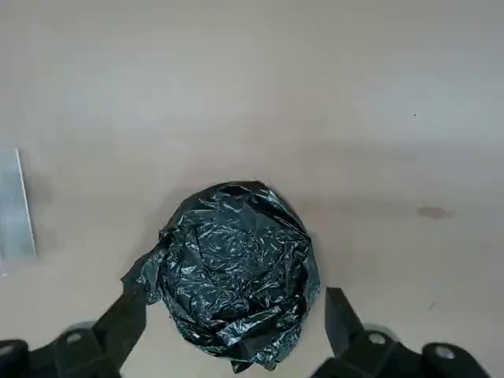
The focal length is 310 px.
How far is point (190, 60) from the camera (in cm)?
54.0
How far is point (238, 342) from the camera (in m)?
0.617
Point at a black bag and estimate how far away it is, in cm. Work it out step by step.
Position in the image: (231, 267)
Opposite edges: (171, 219), (302, 322)
Size in pixels = √((302 - 171)² + (322 - 219)²) = 167 px
True size ≈ 31.9 cm
Depth = focal length · true size / size in pixels = 310 · 31.9 / 167 = 59.2 cm
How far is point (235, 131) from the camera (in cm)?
56.5
